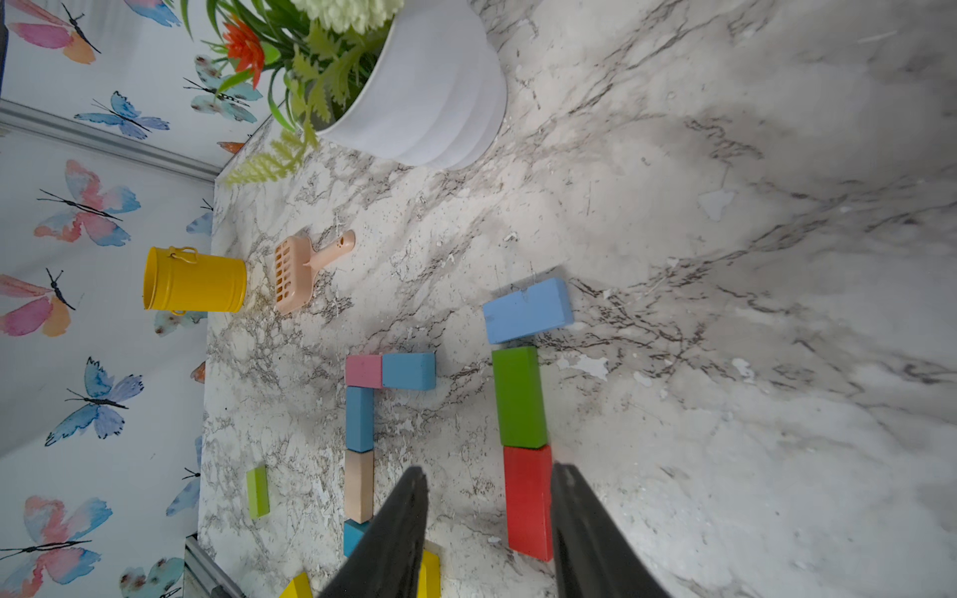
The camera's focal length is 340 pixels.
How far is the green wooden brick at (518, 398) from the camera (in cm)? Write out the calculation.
Physical span ~ 3.2 cm
Edges: (496, 401), (542, 395)
Apparent span = sqrt((542 - 496)**2 + (401 - 395)**2) = 46 px
Distance from the camera = focal length * physical span / apparent span = 340 * 3.2 / 46 = 23.7 cm
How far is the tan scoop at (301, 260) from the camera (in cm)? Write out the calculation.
Physical span ~ 6.4 cm
Edges: (281, 243), (317, 273)
Apparent span = sqrt((317 - 281)**2 + (273 - 243)**2) = 47 px
Distance from the camera = focal length * physical span / apparent span = 340 * 6.4 / 47 = 46.3 cm
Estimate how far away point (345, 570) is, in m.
0.062
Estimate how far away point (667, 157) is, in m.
0.191
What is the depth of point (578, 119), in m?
0.226
